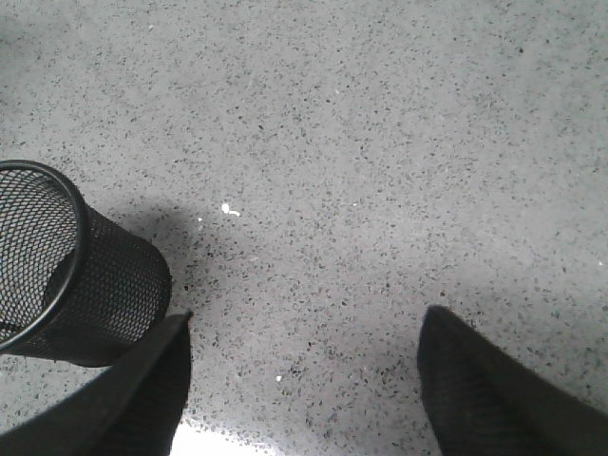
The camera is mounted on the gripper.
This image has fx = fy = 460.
### Given point column 126, row 155 and point column 377, row 328, return the one farther from the camera.
My answer is point column 126, row 155.

### Depth to point column 288, row 255, please. Use inches. Round it.
Close to 11 in.

### camera to point column 88, row 342 longer than camera to point column 257, row 26?
No.

### Estimate the distance from the camera to point column 218, row 340. Use inches. Round it.
I'd say 11 in.

### Camera distance of point column 477, row 63? Use inches. Round it.
Approximately 13 in.

### What is the distance between point column 257, row 26 and point column 88, row 342, measured point to point? Use inches. Round it.
They're about 10 in apart.

